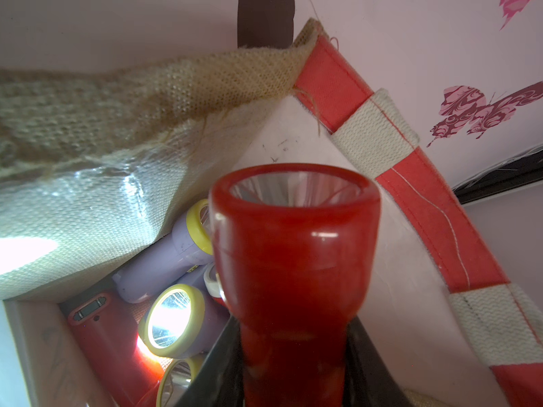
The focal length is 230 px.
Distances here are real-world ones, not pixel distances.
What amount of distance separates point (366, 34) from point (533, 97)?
12.58 inches

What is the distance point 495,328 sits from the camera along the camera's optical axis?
0.122 m

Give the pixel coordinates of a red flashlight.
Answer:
(295, 265)

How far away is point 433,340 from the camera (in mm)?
148

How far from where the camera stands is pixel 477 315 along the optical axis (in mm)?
127

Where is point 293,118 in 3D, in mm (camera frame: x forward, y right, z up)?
(140, 14, 50)

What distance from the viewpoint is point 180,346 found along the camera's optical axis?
0.170m

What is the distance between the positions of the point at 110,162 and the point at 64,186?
0.051 feet

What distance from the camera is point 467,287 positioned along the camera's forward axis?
13.1 cm

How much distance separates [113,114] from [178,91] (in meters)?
0.019

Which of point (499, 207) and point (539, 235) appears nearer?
point (539, 235)

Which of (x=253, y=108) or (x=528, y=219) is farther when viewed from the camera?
(x=528, y=219)

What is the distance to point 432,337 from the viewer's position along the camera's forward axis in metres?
0.148

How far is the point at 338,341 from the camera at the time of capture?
6.7 centimetres

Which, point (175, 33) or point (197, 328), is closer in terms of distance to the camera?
point (197, 328)

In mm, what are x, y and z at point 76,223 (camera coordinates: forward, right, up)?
(106, -83, -8)

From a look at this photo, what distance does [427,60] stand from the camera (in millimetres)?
237

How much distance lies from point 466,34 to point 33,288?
1.334 ft
